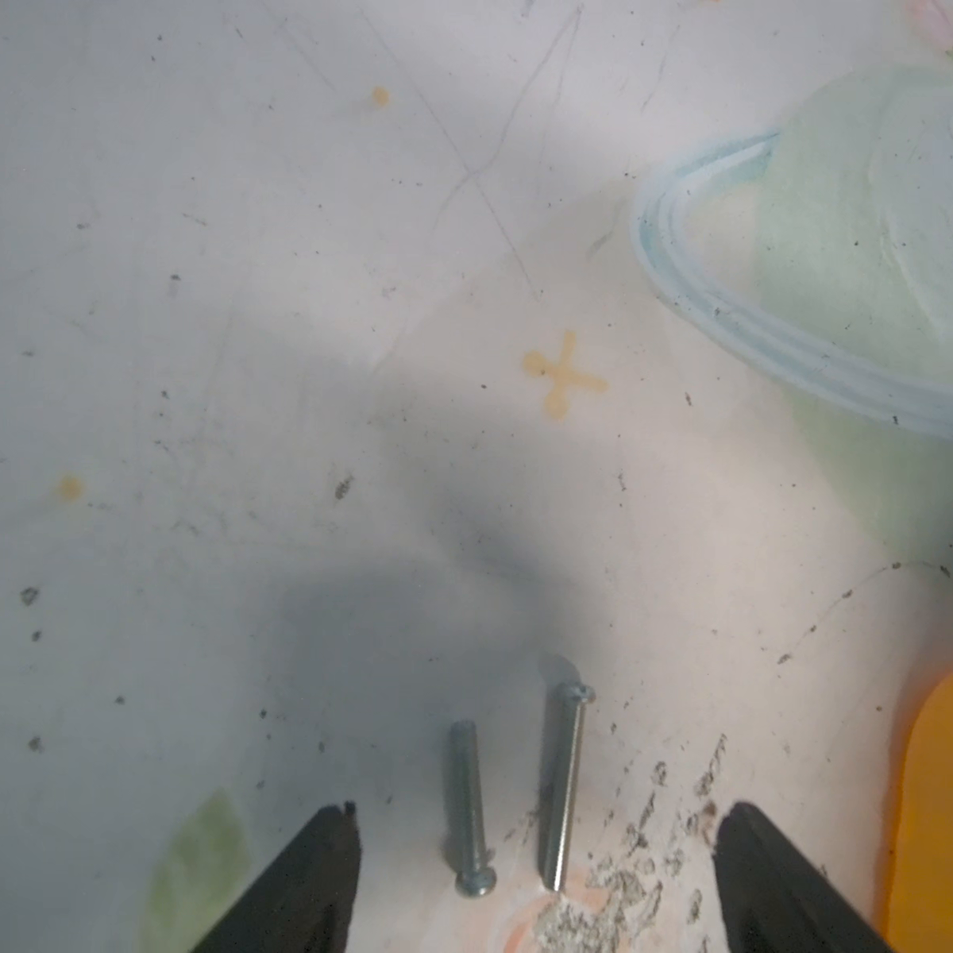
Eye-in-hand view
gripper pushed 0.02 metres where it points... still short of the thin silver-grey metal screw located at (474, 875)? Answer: no
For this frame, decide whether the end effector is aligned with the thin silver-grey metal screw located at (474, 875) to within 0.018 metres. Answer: no
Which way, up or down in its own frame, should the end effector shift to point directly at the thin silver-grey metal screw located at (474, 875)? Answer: down
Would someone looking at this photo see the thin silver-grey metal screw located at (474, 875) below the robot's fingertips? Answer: yes
